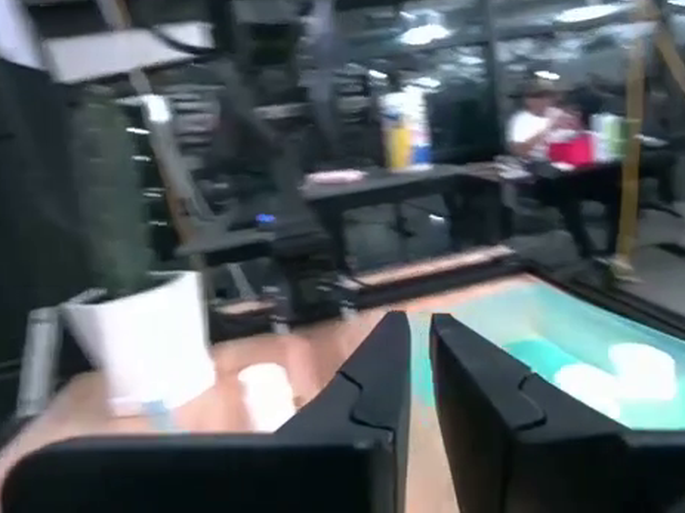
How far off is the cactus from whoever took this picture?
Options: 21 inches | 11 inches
21 inches

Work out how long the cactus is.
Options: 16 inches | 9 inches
9 inches

